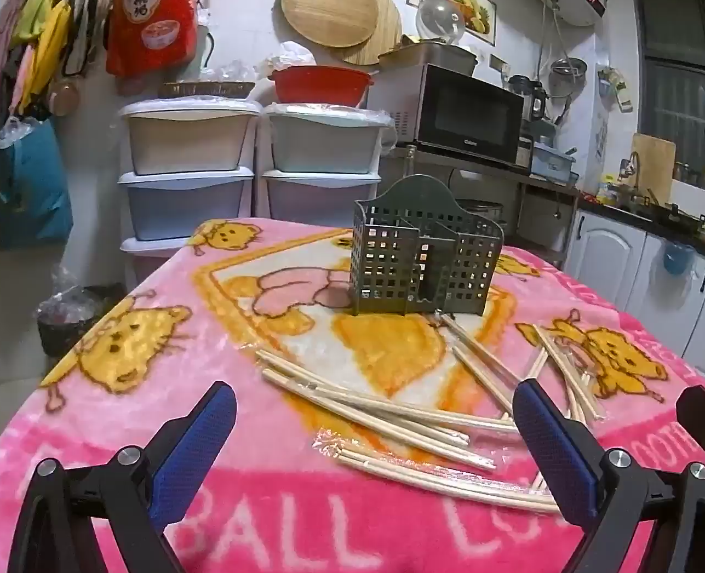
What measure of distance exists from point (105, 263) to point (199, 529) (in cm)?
110.0

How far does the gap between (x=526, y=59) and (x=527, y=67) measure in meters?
0.050

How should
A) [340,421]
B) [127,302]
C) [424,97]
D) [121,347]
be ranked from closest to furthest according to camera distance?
[340,421] < [121,347] < [127,302] < [424,97]

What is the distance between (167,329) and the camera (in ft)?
1.035

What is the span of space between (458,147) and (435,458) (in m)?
0.972

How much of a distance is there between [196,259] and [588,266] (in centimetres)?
178.8

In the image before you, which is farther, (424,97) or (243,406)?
(424,97)

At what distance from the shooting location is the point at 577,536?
0.128 m

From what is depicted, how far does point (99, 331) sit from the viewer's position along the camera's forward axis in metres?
0.291

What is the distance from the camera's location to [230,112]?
680 mm

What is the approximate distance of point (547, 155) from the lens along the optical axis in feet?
4.285

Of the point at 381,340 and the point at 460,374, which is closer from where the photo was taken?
the point at 460,374

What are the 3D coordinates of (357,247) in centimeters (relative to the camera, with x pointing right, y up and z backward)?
(0.6, 4.4, -38.6)

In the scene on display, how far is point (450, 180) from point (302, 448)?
4.957ft

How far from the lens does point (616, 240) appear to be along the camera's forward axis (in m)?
1.309

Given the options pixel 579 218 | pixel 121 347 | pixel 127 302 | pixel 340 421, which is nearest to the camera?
pixel 340 421

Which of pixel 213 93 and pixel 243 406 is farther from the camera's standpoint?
pixel 213 93

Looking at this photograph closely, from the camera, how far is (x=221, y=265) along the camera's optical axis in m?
0.502

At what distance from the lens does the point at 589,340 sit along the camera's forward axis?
1.220ft

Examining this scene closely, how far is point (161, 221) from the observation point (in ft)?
2.375

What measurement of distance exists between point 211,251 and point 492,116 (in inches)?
37.07

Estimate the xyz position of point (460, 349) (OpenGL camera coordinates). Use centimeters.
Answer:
(11.2, -6.5, -33.5)

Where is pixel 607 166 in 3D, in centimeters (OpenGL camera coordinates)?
(168.4, 82.3, -167.6)
